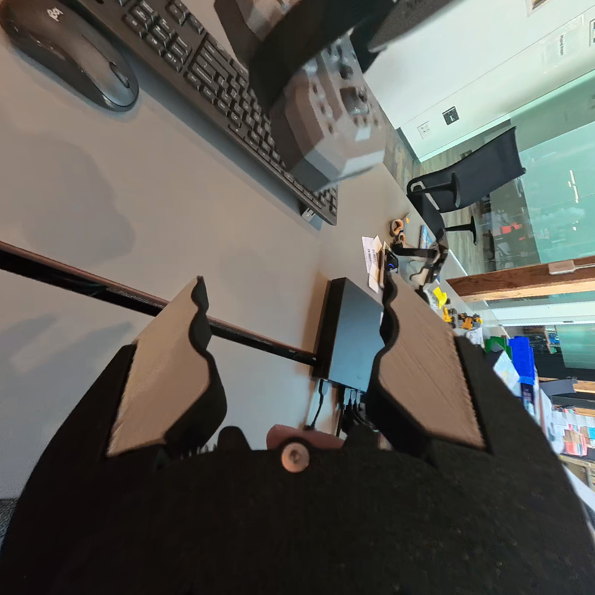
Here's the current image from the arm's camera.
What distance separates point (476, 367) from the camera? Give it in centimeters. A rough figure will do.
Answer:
About 8 cm from the camera.
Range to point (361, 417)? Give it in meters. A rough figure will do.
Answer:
Roughly 0.45 m from the viewpoint.
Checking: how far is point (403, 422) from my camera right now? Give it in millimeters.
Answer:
64 mm.
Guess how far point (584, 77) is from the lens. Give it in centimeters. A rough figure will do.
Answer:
About 217 cm from the camera.
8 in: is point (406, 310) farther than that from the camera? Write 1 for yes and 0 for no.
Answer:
0
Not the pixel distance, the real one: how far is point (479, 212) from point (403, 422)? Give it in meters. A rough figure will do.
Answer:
I'd say 5.63 m.
